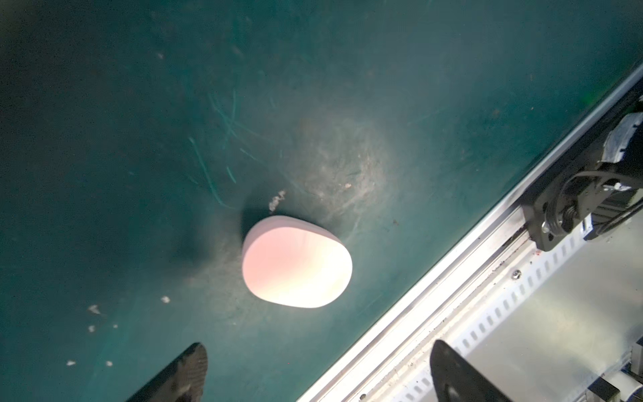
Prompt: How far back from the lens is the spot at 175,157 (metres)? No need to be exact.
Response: Around 0.10 m.

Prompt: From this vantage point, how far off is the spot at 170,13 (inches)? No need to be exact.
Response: I'd estimate 3 in.

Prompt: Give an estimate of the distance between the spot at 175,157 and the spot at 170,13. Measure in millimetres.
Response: About 52 mm apart.

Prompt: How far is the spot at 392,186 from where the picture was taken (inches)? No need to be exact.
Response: About 6 in from the camera.

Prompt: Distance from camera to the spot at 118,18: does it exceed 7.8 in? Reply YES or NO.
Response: NO

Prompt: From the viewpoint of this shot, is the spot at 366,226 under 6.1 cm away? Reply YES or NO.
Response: NO

